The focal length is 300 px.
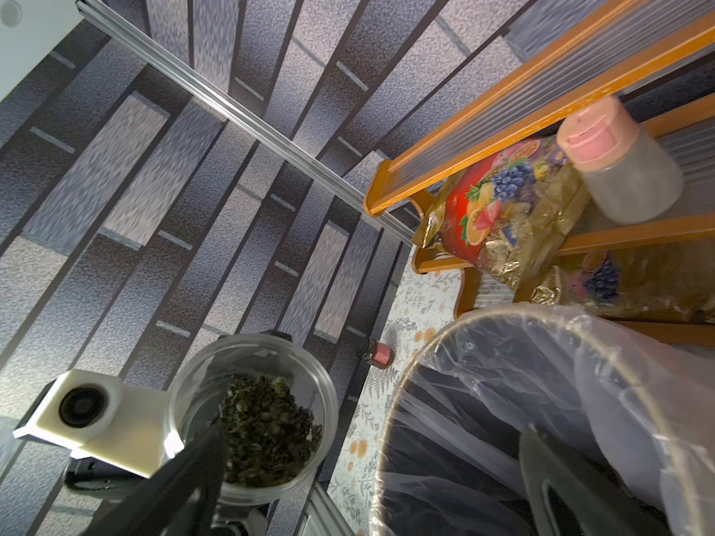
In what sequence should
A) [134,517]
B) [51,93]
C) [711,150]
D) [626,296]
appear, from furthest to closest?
[51,93]
[626,296]
[711,150]
[134,517]

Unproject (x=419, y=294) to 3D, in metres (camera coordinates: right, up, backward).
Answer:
(0.171, -0.067, -0.806)

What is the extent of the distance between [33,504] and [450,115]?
1.04 meters

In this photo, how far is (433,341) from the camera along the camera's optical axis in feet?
0.94

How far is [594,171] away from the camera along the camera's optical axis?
26.1 cm

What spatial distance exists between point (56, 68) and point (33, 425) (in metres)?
0.80

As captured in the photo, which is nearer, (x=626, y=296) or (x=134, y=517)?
(x=134, y=517)

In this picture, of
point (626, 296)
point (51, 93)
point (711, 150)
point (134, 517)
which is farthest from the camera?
point (51, 93)

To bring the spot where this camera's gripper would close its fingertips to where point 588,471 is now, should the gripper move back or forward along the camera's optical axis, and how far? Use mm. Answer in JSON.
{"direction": "back", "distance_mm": 24}

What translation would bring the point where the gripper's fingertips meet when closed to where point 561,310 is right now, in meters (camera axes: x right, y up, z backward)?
(0.130, 0.025, -0.097)

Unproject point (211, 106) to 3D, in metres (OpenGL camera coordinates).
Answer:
(-0.365, 0.379, -0.772)

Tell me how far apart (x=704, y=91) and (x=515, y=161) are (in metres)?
0.25

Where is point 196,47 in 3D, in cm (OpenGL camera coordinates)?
(-35.2, 45.0, -67.6)

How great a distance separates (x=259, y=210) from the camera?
0.81 meters

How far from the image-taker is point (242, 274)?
2.551 ft

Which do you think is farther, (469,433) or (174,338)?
(174,338)

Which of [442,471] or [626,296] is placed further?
[626,296]

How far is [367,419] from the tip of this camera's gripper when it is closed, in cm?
72.1

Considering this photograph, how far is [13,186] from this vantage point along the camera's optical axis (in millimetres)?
598

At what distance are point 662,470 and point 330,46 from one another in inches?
25.60

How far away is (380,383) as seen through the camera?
2.544 feet

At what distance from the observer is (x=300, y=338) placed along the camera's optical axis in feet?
2.73

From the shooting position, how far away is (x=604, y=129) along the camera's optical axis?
23.5cm

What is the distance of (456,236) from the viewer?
1.459 ft

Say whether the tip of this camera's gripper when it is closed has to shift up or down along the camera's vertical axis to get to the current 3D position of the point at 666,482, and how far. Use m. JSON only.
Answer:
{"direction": "down", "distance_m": 0.035}

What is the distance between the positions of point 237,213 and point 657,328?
819 mm

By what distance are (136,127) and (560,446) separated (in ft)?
2.93
